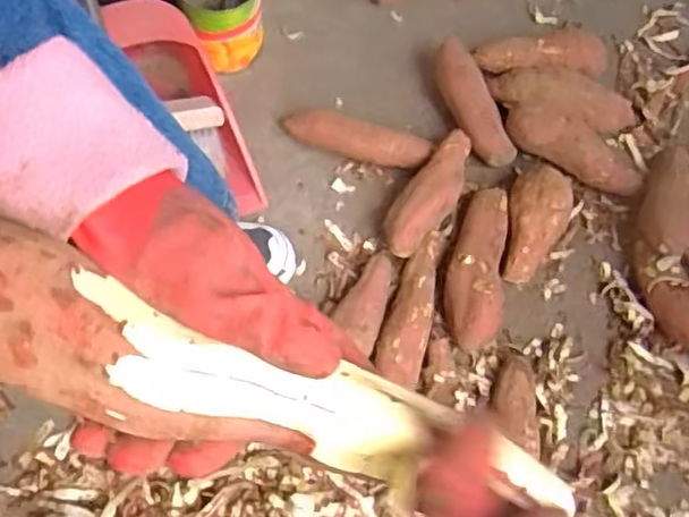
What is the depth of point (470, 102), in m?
0.862
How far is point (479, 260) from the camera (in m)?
0.768
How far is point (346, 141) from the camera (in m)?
0.847
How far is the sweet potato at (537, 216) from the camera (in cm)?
82.1
